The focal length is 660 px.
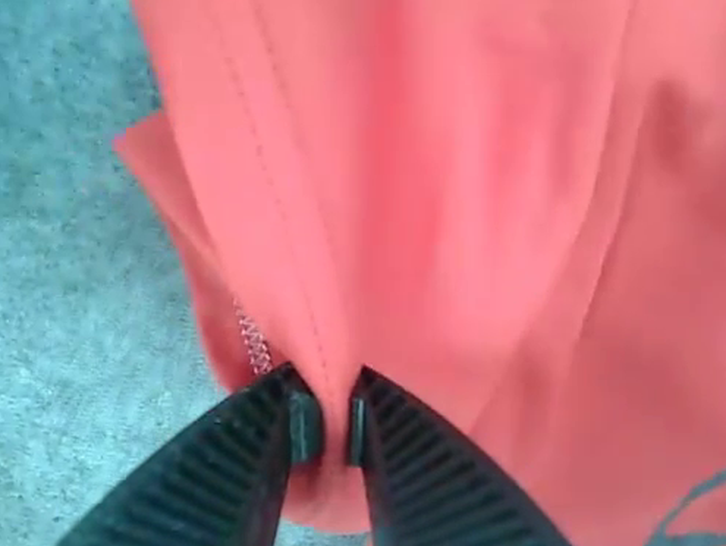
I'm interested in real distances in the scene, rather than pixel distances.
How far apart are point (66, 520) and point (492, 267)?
0.565ft

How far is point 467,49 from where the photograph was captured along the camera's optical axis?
13.2 cm

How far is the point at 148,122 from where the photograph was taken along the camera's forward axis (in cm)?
15.0

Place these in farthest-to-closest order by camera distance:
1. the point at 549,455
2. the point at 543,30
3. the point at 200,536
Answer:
the point at 549,455
the point at 543,30
the point at 200,536

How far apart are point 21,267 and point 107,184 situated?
1.47 inches

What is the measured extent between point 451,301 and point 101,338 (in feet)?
0.330

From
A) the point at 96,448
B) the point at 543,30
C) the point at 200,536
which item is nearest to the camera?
the point at 200,536

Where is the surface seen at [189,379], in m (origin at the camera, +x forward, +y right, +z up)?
(0.192, -0.050, -0.031)

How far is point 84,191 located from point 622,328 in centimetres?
13.7

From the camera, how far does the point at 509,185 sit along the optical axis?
143 mm

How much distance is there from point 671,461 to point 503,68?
0.370ft

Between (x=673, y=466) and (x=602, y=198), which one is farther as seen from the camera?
(x=673, y=466)

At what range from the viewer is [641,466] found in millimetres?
177

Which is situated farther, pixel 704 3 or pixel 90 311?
pixel 90 311

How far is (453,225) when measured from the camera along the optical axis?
0.479 ft

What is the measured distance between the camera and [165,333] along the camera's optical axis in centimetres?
18.5

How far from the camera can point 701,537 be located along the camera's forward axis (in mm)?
184

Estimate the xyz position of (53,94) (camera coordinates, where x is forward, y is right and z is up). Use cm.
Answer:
(15.4, -7.1, 4.1)

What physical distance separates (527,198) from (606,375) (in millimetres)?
55

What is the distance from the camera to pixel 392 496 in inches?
3.75

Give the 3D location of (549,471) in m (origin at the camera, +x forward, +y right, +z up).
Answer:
(0.183, 0.052, -0.055)

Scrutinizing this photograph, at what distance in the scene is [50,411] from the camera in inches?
7.96

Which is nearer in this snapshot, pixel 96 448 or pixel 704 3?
pixel 704 3
